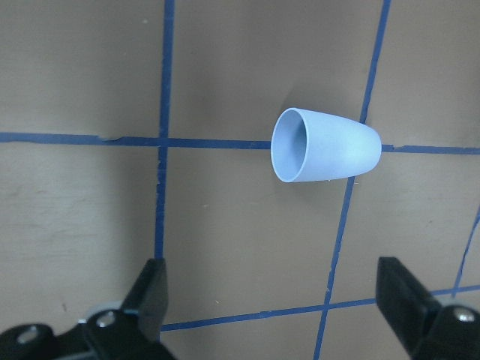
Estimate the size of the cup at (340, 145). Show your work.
True size ≈ 12.1 cm
Endpoints: (271, 145), (381, 145)
Apparent size = 381 - 271 = 110 px
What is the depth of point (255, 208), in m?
0.43
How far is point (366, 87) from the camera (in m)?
0.42
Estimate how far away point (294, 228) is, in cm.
45.5
